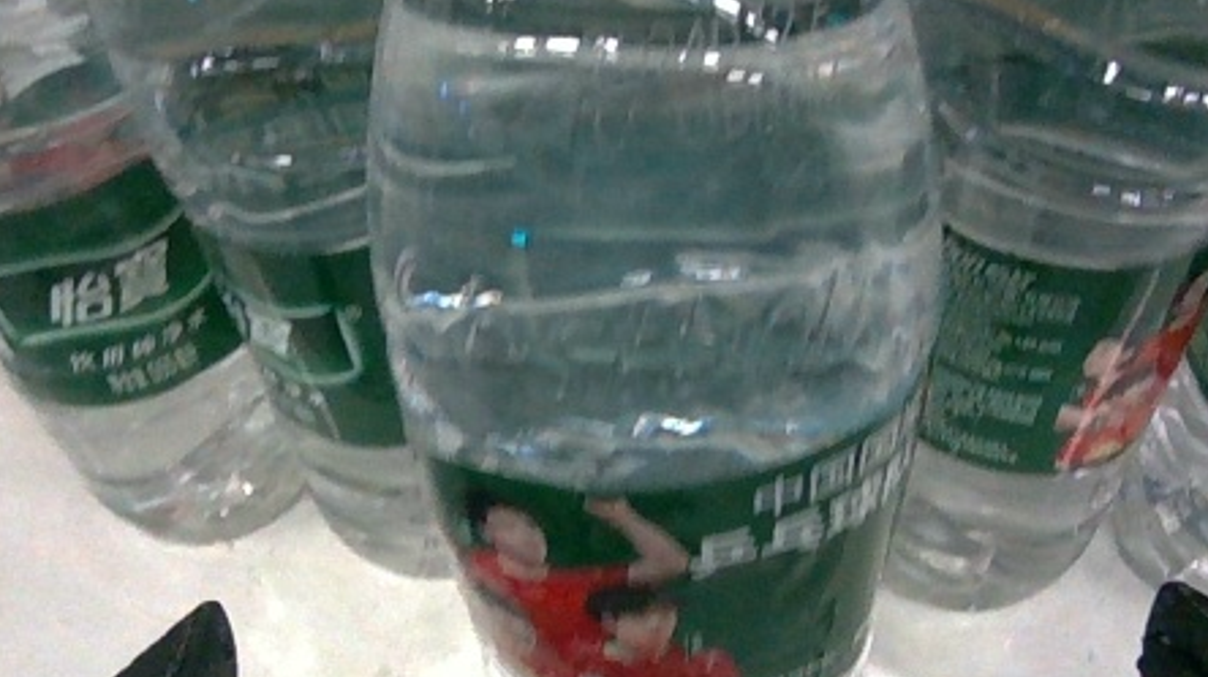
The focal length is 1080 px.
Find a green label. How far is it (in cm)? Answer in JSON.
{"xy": [670, 607], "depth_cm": 11.5}
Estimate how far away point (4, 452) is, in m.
0.312
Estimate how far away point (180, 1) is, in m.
0.163
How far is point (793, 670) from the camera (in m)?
0.131
